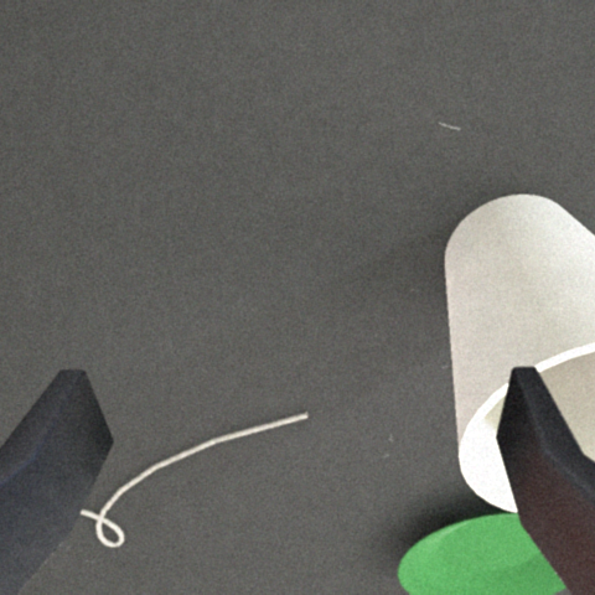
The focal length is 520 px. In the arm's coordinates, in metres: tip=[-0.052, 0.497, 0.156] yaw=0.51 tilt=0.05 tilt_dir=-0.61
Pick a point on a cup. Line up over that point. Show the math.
Cup: at (567, 309)
Where the gripper would land: (319, 156)
Gap right in the picture: about 0.076 m
Gap up in the picture: about -0.010 m
Picture right, in the arm's axes = (cos(yaw), sin(yaw)) = (cos(0.51), sin(0.51)) = (0.873, 0.488)
Picture up, in the arm's axes = (-sin(yaw), cos(yaw)) = (-0.488, 0.873)
Move = gap right * picture right + gap up * picture up = 0.076 * (0.873, 0.488) + (-0.010) * (-0.488, 0.873) = (0.071, 0.028) m
Goal = tip + move = (-0.052, 0.497) + (0.071, 0.028) = (0.019, 0.525) m
Distance to move = sqrt(0.071^2 + 0.028^2) = 0.076 m
Lined up already (within 0.02 m)? 0.076 >= 0.02, so no
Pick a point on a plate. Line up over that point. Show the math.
Plate: at (479, 559)
Where the gripper would land: (319, 156)
Gap right in the picture: about 0.118 m
Gap up in the picture: about -0.352 m
Picture right, in the arm's axes = (cos(yaw), sin(yaw)) = (cos(0.51), sin(0.51)) = (0.873, 0.488)
Picture up, in the arm's axes = (-sin(yaw), cos(yaw)) = (-0.488, 0.873)
Move = gap right * picture right + gap up * picture up = 0.118 * (0.873, 0.488) + (-0.352) * (-0.488, 0.873) = (0.275, -0.250) m
Goal = tip + move = (-0.052, 0.497) + (0.275, -0.250) = (0.223, 0.247) m
Distance to move = sqrt(0.275^2 + (-0.250)^2) = 0.372 m
Lined up already (within 0.02 m)? 0.372 >= 0.02, so no
